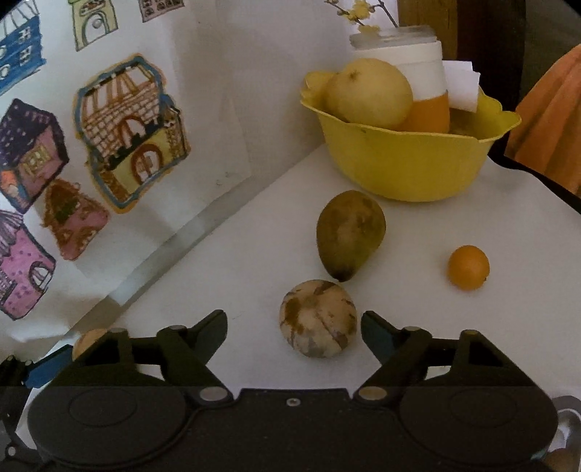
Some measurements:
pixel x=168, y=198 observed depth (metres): 0.207
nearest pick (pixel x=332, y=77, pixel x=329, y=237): pixel x=329, y=237
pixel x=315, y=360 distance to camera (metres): 0.172
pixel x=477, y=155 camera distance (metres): 0.176
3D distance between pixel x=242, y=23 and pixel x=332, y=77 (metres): 0.117
